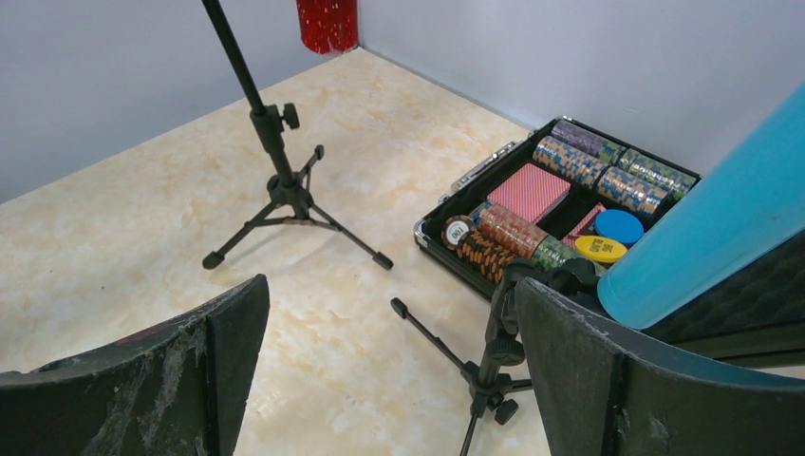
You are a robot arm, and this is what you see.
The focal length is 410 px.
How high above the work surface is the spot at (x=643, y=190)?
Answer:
It's 1.8 in up.
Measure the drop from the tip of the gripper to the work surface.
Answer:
I'd estimate 9.6 in.
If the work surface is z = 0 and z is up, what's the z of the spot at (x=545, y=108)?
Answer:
It's 0.8 in up.
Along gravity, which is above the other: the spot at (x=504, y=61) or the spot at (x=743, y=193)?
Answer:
It's the spot at (x=743, y=193).
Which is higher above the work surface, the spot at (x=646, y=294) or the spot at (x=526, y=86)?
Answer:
It's the spot at (x=646, y=294).
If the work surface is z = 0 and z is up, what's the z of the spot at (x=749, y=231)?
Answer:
Its height is 10.3 in.
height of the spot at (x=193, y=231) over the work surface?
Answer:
It's 0.0 in up.
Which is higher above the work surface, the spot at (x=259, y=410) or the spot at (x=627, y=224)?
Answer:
The spot at (x=627, y=224) is higher.
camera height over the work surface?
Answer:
It's 14.5 in up.
